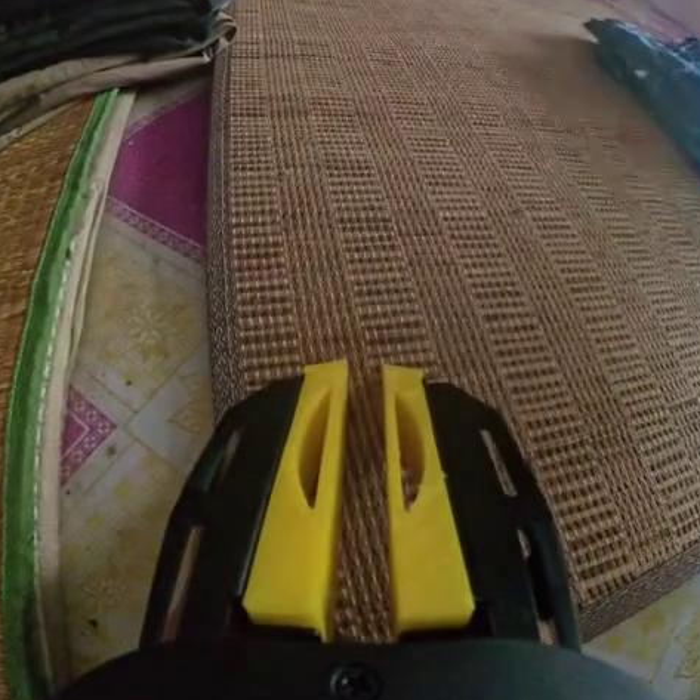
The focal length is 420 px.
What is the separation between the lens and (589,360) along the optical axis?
23.5cm

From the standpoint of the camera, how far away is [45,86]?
271 mm

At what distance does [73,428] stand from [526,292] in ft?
0.939

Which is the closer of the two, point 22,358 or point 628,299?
point 22,358

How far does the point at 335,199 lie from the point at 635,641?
0.336 metres

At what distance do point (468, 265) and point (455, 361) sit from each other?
7.2cm

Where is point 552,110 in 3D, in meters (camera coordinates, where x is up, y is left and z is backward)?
(0.262, -0.215, -0.379)

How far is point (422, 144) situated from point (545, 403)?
0.228 meters

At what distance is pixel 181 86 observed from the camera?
35.6 centimetres

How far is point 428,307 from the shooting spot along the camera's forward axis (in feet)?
0.795

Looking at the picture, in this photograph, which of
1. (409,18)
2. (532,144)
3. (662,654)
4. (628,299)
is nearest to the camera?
(662,654)

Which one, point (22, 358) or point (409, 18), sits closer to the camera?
point (22, 358)

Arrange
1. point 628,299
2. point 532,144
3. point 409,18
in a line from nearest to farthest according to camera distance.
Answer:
point 628,299
point 532,144
point 409,18

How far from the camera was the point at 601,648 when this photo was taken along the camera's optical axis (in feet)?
0.533

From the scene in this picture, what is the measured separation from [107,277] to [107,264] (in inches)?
0.47

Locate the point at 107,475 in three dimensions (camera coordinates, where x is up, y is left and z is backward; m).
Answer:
(-0.065, 0.129, -0.196)

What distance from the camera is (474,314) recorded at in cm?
24.3

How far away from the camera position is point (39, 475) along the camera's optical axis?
171mm

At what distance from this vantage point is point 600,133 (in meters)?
0.372

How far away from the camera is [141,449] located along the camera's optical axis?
205 millimetres

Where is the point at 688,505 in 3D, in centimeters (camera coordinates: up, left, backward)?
(-9.4, -20.7, -19.4)

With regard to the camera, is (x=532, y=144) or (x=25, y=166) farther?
(x=532, y=144)

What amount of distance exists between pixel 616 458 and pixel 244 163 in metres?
0.317
